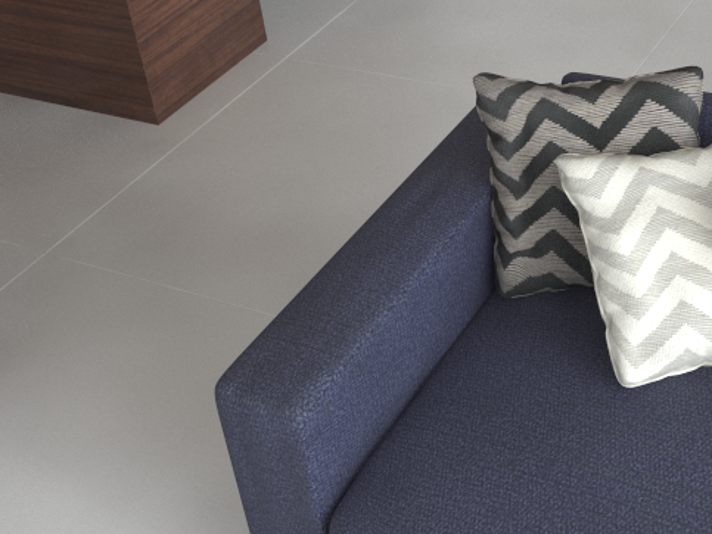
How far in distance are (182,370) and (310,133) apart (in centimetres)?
99

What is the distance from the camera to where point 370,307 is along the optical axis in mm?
2126

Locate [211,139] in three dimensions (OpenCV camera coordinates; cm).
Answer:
(-40, -36, 367)

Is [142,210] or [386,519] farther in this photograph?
[142,210]

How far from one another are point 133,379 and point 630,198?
4.03 feet

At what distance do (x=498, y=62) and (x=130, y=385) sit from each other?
1567 millimetres

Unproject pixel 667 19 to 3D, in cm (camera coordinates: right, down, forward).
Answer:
(95, -75, 388)

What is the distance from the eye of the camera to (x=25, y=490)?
264 centimetres

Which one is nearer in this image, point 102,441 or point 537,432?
point 537,432

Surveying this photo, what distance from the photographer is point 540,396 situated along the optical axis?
2163 mm

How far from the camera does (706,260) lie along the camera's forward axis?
2.11 m

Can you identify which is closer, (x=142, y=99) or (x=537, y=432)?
(x=537, y=432)

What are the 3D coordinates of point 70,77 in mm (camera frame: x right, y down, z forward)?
(-834, -556, 3858)

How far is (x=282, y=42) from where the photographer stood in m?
4.11

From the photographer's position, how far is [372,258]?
7.30 ft

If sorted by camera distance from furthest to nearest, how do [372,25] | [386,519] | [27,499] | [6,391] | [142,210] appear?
[372,25], [142,210], [6,391], [27,499], [386,519]

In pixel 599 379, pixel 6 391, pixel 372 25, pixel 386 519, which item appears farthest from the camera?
pixel 372 25

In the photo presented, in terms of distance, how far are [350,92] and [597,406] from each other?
1864mm

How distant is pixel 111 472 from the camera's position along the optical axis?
104 inches

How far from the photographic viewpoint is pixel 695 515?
6.30 feet

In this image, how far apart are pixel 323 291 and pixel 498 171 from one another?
0.40 m

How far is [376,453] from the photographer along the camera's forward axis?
215 cm

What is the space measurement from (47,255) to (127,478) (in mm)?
872
